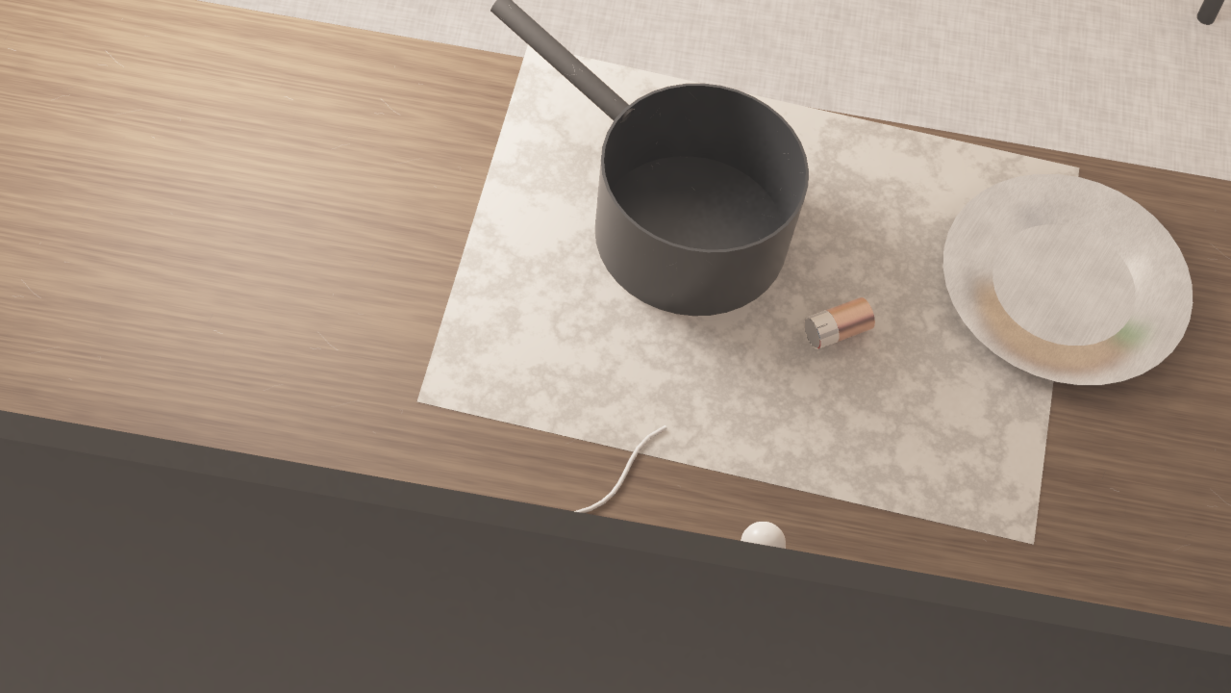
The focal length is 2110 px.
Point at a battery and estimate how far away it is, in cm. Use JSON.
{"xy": [839, 322], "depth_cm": 202.9}
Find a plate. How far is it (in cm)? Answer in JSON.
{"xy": [1067, 279], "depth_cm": 211.3}
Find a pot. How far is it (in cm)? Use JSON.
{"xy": [687, 186], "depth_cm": 213.4}
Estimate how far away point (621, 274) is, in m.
2.052
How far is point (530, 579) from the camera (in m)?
1.427
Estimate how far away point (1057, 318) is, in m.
2.087
